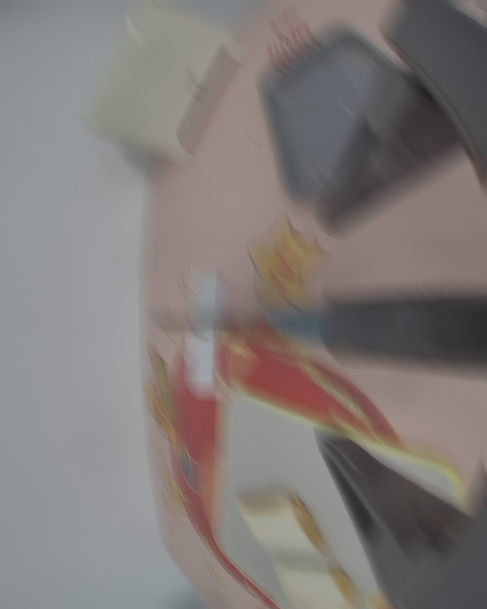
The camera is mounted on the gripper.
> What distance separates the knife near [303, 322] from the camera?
8cm
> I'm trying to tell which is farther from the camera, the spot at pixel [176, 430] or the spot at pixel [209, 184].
The spot at pixel [176, 430]
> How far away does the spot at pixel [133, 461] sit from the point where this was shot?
34cm
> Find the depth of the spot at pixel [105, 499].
28cm
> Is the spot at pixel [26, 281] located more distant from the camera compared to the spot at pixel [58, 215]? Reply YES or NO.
NO
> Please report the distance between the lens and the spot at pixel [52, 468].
23cm
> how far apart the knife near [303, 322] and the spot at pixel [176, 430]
30cm
